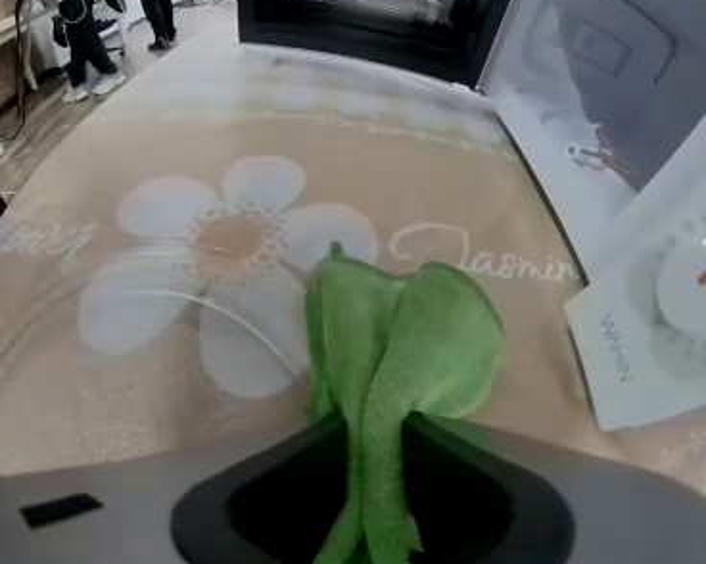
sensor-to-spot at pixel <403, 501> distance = 9 centimeters
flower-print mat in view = yes
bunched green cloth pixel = <401, 342>
